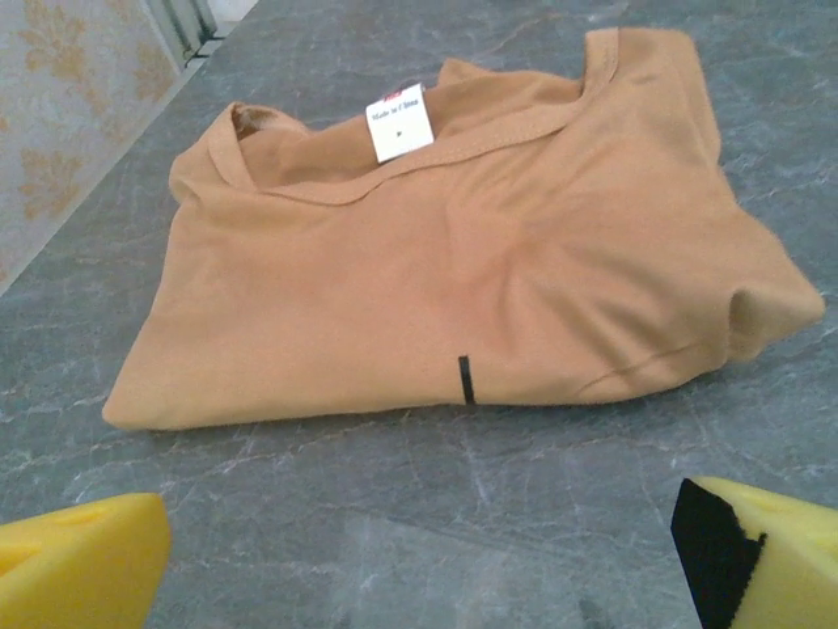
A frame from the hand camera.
How far does the white label lie from the point of view of this shot, in m? Round it. Number only.
0.21
